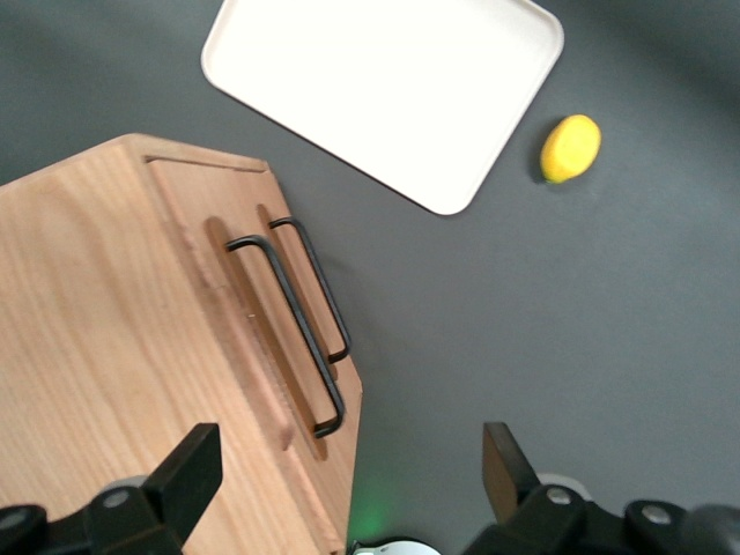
<question>If I'm looking through this camera, how far away is the spot at x=303, y=333?</question>
<answer>~33.2 centimetres</answer>
<question>Measure how far the spot at x=417, y=174 and the spot at x=303, y=333 are from each other.</question>
<answer>~31.7 centimetres</answer>
<question>What depth does the camera see the spot at x=311, y=44 at?</question>
<answer>~54.5 centimetres</answer>
